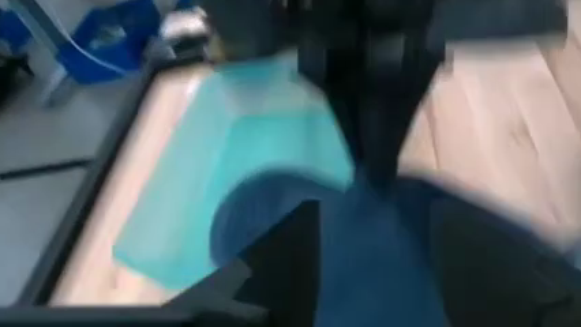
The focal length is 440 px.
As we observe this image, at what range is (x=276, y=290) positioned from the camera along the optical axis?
66 millimetres

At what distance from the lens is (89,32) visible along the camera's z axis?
2.61 metres

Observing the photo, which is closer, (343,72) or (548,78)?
(343,72)

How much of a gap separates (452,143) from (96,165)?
0.42 m

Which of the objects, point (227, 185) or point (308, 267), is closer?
point (308, 267)

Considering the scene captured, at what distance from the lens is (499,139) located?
0.41 meters

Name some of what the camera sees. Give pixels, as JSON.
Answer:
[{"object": "blue cloth", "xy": [375, 292]}]

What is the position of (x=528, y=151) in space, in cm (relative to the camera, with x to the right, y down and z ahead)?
(22.3, -1.1, 39.2)

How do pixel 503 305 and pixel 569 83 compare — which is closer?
pixel 503 305

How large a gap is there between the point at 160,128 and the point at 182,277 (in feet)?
0.93

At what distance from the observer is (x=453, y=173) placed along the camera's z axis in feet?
1.32

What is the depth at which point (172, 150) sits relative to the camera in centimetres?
43.4

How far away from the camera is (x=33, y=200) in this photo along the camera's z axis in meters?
1.98

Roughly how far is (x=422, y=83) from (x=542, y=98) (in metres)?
0.28

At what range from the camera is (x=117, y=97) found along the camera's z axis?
92.68 inches

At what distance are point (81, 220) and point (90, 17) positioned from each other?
248.9 cm

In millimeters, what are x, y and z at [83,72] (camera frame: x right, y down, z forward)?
(-1120, -499, 2518)

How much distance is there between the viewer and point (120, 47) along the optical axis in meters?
2.39
